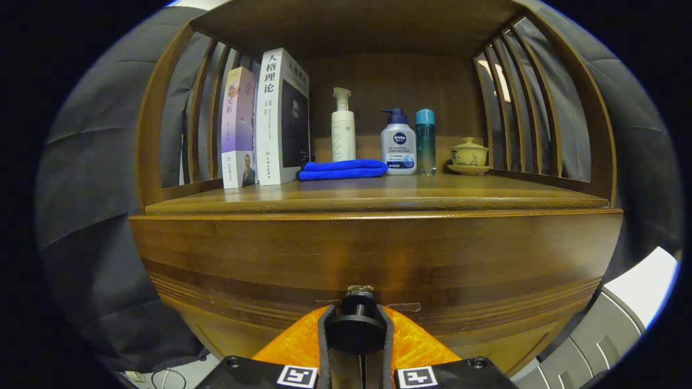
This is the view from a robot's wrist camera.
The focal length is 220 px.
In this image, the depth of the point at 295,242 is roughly 0.146 metres.
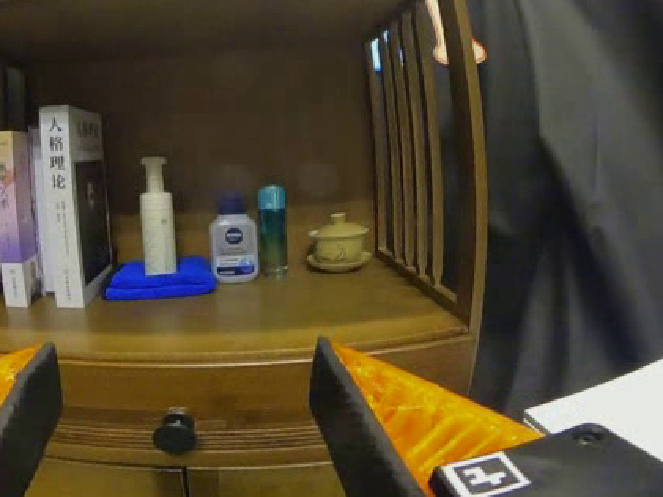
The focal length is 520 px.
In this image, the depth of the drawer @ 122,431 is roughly 0.444 metres.
